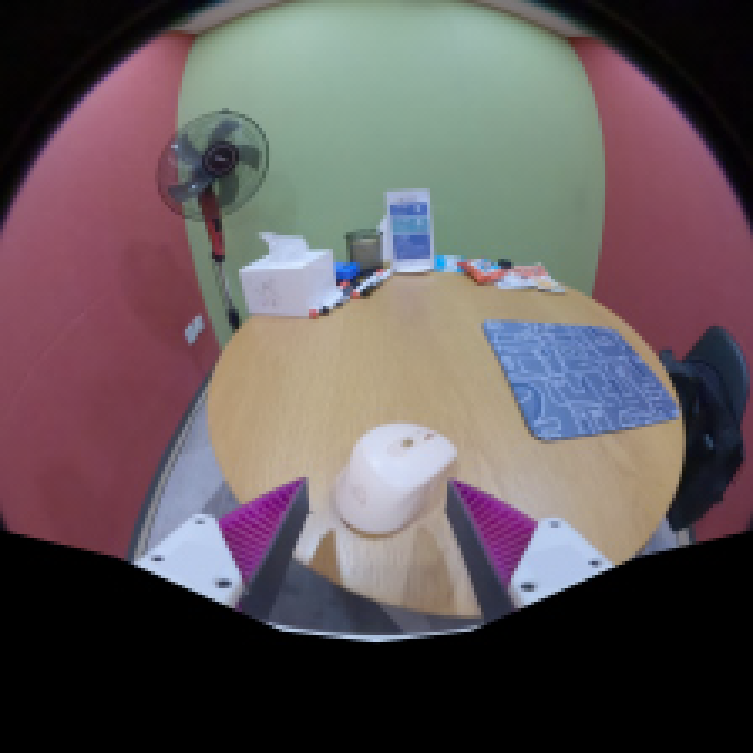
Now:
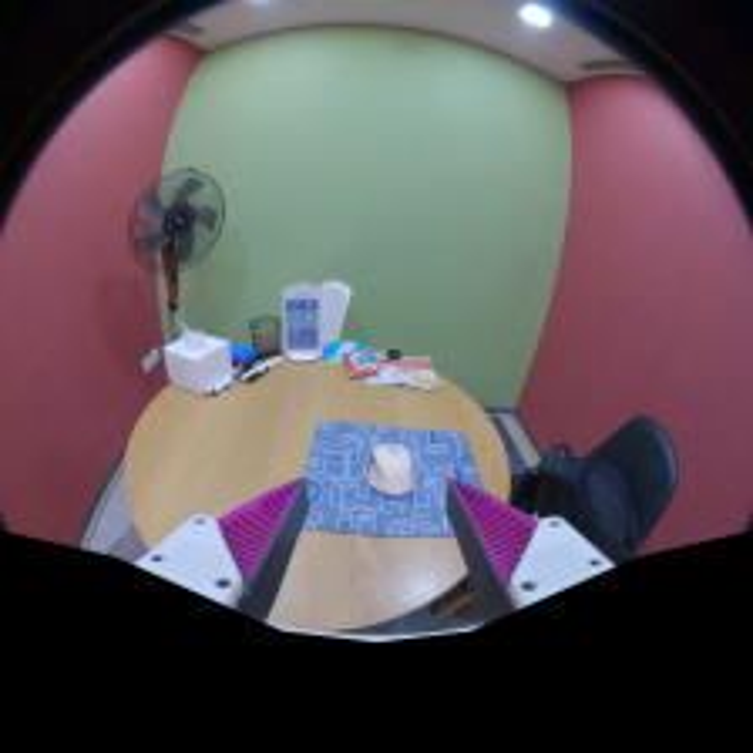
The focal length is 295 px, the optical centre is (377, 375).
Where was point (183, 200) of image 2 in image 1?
[220, 139]
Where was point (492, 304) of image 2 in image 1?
[553, 228]
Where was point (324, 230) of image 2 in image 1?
[377, 161]
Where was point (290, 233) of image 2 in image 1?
[340, 169]
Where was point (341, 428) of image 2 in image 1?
[509, 327]
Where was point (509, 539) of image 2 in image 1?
on the gripper
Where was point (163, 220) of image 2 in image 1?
[199, 162]
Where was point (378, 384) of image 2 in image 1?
[509, 289]
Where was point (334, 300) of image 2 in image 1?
hidden
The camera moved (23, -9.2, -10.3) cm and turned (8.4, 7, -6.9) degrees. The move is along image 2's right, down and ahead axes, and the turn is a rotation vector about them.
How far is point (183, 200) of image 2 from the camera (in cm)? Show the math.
Same point in image 1: (220, 139)
Lens distortion: too large to triangulate
Depth by eye ≈ 78.5 cm
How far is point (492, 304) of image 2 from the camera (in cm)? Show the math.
Same point in image 1: (553, 228)
Lens distortion: too large to triangulate
Depth by eye ≈ 157.6 cm
